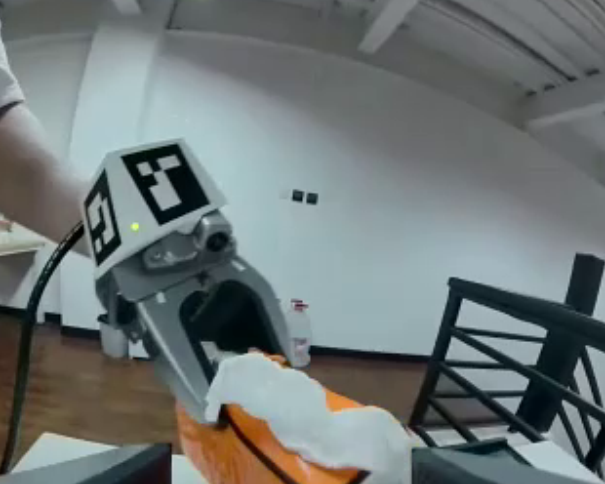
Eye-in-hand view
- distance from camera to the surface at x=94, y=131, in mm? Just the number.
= 2023
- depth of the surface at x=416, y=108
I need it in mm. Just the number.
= 2601
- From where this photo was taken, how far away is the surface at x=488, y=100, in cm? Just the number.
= 268.2
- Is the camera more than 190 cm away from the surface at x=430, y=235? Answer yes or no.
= yes
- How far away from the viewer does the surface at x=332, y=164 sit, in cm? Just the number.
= 251.4
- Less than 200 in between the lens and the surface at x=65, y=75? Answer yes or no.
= yes
